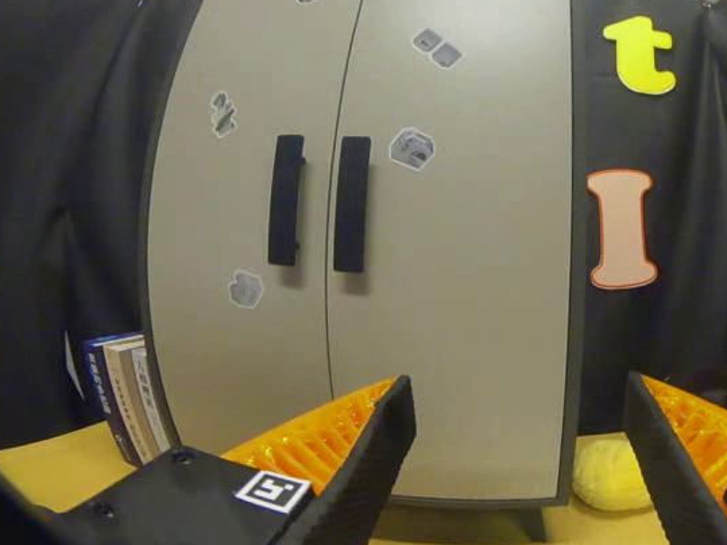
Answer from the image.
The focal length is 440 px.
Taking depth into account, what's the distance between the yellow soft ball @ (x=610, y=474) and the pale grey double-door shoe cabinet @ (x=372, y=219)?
Around 25.9 in.
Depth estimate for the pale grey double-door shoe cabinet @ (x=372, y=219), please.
Maybe 17.6 in.
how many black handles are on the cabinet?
two
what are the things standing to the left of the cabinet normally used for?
reading
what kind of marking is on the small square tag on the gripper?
a blocky black and white pattern
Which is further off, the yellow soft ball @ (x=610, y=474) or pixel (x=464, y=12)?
I think the yellow soft ball @ (x=610, y=474).
